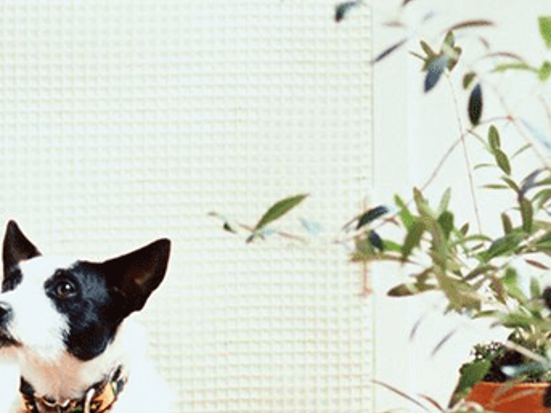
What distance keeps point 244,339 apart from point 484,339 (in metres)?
0.46

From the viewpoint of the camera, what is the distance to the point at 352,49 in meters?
3.15

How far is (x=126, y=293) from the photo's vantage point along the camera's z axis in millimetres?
2677

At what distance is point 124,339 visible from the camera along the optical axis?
106 inches

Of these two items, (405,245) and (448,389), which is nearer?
(405,245)

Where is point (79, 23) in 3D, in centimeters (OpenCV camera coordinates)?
(-36, -34, 313)

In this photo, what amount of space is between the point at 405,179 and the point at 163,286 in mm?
500

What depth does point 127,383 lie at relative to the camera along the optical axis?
108 inches

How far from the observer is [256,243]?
3124 mm

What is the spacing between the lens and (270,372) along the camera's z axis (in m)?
3.16

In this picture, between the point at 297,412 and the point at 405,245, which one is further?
the point at 297,412

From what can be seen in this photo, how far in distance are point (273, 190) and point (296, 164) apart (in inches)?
2.5

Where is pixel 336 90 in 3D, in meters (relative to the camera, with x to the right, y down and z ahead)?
(0.11, -0.22, 3.15)

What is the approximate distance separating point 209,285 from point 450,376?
19.5 inches

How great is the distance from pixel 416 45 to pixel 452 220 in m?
0.93

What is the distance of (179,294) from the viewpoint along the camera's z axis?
3.15 m

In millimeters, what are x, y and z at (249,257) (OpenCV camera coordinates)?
(-48, 97, 3151)

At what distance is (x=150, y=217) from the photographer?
3148 mm

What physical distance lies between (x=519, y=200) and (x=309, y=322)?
92 cm

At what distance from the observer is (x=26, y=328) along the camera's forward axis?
2.58 meters
